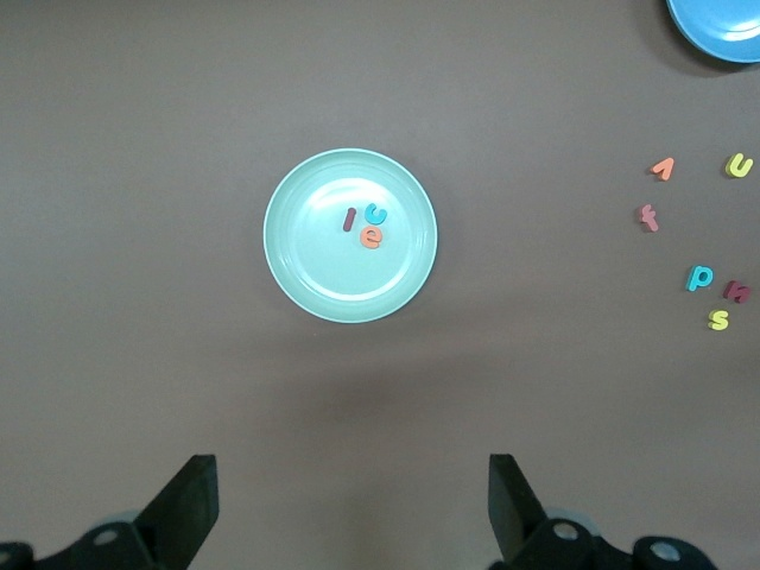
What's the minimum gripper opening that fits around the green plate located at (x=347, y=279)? 19.5 cm.
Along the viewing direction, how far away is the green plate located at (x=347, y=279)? 54.7 cm.
